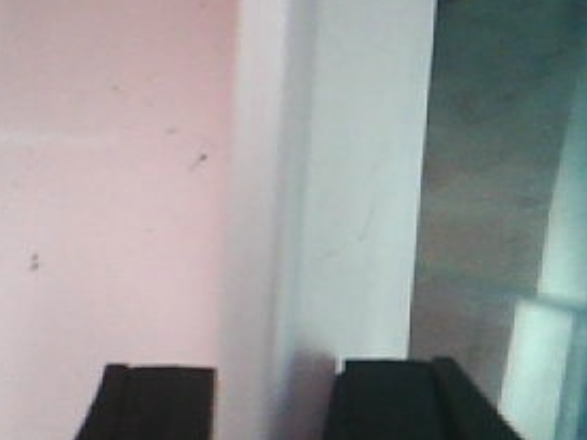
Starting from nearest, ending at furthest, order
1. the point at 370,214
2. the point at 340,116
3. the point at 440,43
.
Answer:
the point at 340,116
the point at 370,214
the point at 440,43

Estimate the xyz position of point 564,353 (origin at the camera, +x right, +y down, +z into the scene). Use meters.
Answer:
(0.060, 0.030, 0.239)

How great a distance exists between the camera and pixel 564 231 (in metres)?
0.238

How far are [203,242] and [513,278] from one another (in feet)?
0.273

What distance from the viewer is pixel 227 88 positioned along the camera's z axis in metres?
0.188

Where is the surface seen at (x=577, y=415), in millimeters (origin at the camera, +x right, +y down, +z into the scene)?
(63, 43, 240)

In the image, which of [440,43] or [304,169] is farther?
[440,43]

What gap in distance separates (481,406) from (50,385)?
0.114 metres

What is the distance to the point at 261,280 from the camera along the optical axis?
0.093 m

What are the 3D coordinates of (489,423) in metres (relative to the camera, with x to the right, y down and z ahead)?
(0.018, 0.019, 0.099)

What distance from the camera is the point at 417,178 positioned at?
21.7 cm

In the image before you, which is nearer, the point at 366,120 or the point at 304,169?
the point at 304,169

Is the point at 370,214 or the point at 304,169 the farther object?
the point at 370,214

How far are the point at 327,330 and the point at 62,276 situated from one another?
91mm

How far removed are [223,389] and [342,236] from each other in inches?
1.56

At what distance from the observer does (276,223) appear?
9.4cm

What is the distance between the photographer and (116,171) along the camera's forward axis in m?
0.191

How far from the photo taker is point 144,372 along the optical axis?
10.4cm

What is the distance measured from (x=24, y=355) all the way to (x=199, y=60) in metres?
0.064

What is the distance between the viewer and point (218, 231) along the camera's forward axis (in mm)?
190

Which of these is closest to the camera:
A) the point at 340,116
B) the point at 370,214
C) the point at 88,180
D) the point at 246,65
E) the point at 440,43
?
the point at 246,65

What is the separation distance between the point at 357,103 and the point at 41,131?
0.278 feet

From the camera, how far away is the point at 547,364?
240mm
